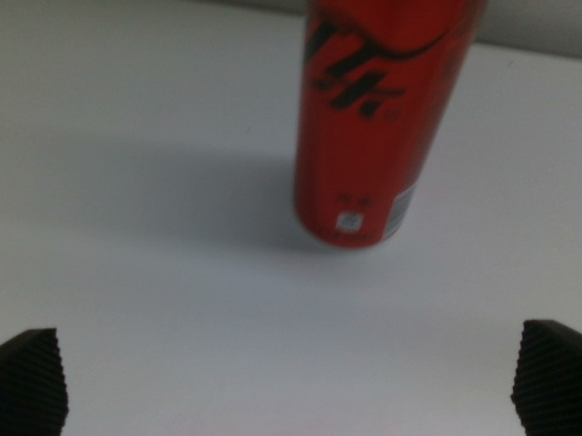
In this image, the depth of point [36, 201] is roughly 10.9 in.
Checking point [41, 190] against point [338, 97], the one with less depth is point [338, 97].
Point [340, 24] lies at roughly 6.4 in from the camera.
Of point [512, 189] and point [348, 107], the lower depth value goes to point [348, 107].
